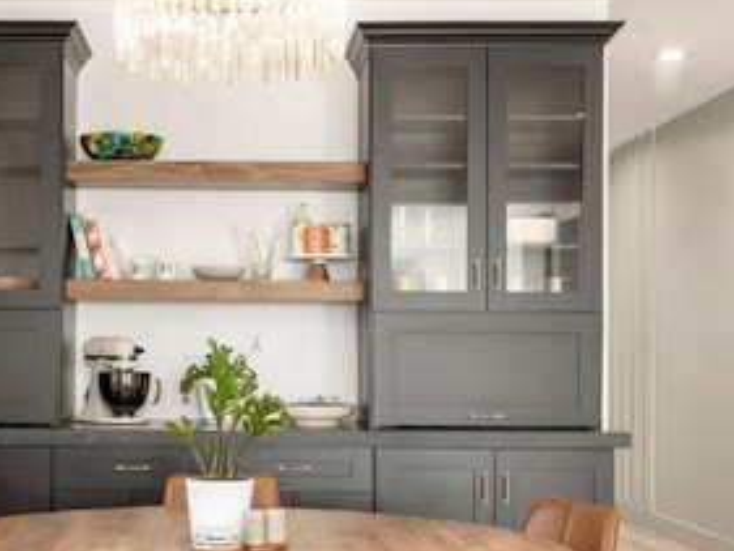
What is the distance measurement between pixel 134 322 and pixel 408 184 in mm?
1255

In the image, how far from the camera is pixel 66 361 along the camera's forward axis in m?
3.95

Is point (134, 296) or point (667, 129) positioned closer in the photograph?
point (134, 296)

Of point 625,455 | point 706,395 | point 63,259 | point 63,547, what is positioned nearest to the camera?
point 63,547

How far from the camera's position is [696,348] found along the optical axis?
20.9ft

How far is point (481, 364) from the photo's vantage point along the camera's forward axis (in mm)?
4013

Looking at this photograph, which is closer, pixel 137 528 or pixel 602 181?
pixel 137 528

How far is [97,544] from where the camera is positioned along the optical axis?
85.3 inches

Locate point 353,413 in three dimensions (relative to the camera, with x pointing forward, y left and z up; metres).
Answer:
(4.11, 0.06, -0.55)

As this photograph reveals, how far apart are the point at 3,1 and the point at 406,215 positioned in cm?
192

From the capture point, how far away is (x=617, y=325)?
7.55 meters

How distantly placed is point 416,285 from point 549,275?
514mm

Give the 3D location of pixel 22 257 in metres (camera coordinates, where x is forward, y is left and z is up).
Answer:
(3.86, 1.33, 0.07)

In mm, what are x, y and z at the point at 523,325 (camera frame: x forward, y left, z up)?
(4040, -588, -197)

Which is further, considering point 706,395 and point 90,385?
point 706,395

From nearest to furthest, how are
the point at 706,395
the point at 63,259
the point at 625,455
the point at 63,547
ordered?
the point at 63,547, the point at 63,259, the point at 706,395, the point at 625,455

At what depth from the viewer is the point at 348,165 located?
4.06m

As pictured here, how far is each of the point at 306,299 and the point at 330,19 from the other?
5.79 feet

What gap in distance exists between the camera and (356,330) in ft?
14.1

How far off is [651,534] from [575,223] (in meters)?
3.43

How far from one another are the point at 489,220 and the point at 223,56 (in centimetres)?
186

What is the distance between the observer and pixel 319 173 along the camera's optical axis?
13.3ft

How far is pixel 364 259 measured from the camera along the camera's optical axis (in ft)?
13.8
